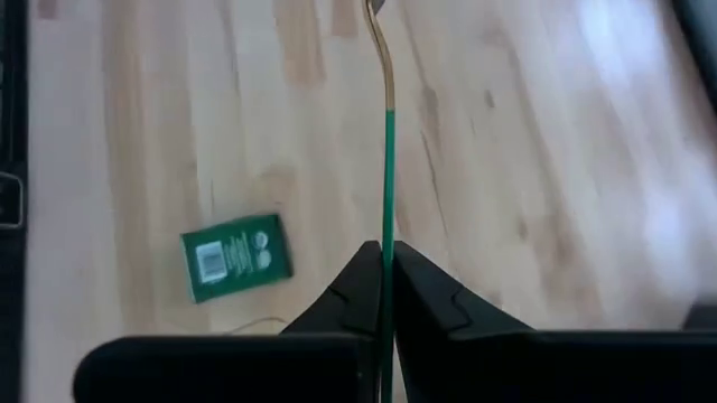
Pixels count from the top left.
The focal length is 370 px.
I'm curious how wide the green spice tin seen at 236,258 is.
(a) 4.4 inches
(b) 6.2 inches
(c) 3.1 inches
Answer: (c) 3.1 inches
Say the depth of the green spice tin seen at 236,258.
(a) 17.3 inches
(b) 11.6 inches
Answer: (b) 11.6 inches
